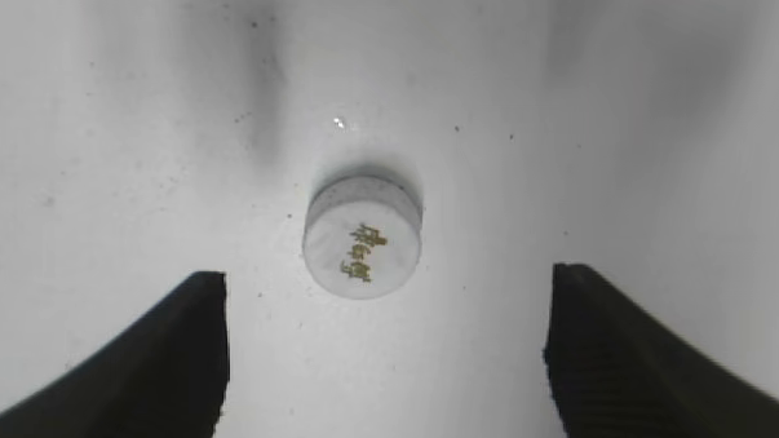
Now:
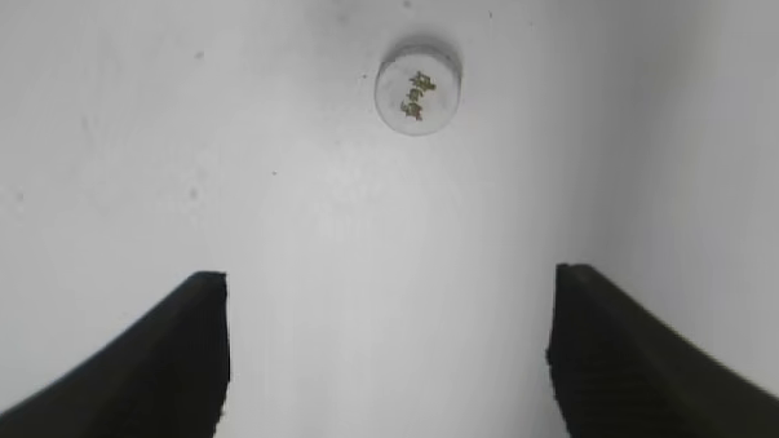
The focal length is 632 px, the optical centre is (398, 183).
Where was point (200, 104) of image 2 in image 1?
[59, 262]
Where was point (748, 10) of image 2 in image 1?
out of view
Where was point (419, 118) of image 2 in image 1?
[367, 279]
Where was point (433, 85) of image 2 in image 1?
[383, 240]
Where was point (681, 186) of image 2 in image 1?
[716, 323]
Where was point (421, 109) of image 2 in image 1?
[369, 268]
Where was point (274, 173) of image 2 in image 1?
hidden
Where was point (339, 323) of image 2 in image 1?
out of view
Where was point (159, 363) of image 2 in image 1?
on the gripper
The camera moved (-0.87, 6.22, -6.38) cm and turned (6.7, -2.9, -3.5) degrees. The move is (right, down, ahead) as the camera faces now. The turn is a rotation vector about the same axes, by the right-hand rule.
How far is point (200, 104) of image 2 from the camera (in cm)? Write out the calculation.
Match in image 1: (59, 262)
Lens distortion: small
Without the rotation = (59, 262) rotated by (-6.7, 2.9, 3.5) degrees = (87, 315)
Shift in y = 315 - 104 = 211 px
Pixels from centre = 315 - 183 = 132 px
Depth = (focal length * move down - pixels from centre * move ahead) / shift = (632 * 6.22 - 132 * (-6.38)) / 211 = (3931.04 - (-842.16)) / 211 = 4773.2 / 211 = 22.6 cm
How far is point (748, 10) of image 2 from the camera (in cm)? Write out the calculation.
Match in image 1: out of view, so can't triangulate
Estimated depth ≈ 20.6 cm
